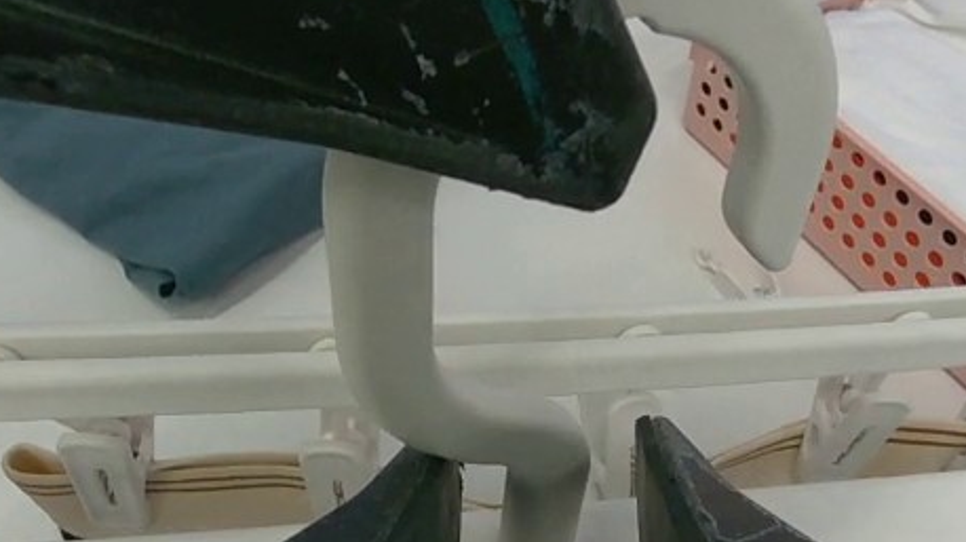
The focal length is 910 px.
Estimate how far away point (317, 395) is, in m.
0.20
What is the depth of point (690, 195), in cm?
51.9
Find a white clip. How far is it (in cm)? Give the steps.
Pixel: (104, 448)
Opposite edges: (68, 474), (146, 474)
Span in pixels = 146 - 68 = 78 px
Physical span ~ 1.7 cm
Depth = focal length * physical span / span in pixels = 910 * 1.7 / 78 = 19.8 cm
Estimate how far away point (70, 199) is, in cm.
44.7
